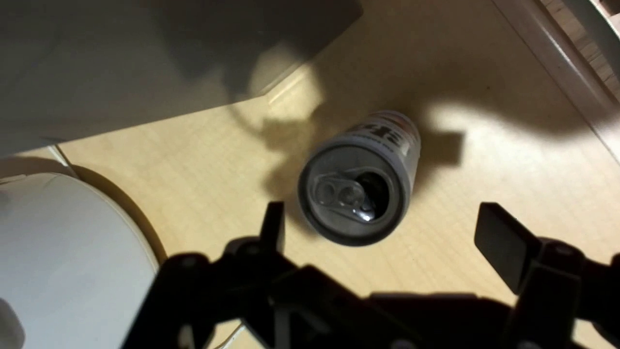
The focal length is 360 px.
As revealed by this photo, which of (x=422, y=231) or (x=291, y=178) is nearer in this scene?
(x=422, y=231)

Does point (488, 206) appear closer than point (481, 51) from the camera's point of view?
Yes

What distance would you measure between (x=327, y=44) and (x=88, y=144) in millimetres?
305

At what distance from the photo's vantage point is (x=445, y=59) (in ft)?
0.90

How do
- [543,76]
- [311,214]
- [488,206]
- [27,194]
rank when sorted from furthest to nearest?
[27,194], [543,76], [311,214], [488,206]

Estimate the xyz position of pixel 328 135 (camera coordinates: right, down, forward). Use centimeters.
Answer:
(1.4, -3.6, 32.0)

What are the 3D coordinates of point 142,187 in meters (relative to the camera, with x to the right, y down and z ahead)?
(-0.194, 0.014, 0.404)

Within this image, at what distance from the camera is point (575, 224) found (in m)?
0.28

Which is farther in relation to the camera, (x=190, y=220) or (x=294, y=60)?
(x=190, y=220)

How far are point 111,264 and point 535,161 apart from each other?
38.6 cm

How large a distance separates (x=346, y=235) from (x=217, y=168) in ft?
0.73

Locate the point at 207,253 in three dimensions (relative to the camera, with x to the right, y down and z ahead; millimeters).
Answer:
(-118, 88, 398)

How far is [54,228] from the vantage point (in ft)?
1.06

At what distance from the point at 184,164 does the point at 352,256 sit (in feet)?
0.66

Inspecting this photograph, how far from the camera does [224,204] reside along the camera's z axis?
374mm

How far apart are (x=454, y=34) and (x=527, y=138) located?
0.320ft

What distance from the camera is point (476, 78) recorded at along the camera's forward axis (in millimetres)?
271

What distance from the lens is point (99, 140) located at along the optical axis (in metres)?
0.41

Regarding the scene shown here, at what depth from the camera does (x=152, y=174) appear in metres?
0.40

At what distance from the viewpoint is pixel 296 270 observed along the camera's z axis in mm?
97

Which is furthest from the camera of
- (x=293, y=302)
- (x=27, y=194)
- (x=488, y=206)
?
(x=27, y=194)

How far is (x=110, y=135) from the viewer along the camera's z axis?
1.311ft

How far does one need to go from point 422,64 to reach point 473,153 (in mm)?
82
